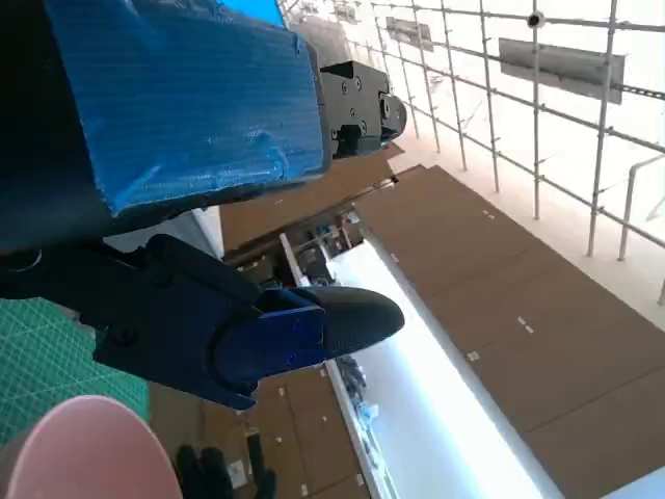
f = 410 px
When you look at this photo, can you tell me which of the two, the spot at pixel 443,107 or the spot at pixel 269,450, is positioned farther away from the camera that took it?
spot at pixel 443,107
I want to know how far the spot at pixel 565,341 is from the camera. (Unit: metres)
1.98
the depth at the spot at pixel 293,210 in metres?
3.66
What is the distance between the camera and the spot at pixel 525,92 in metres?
2.98
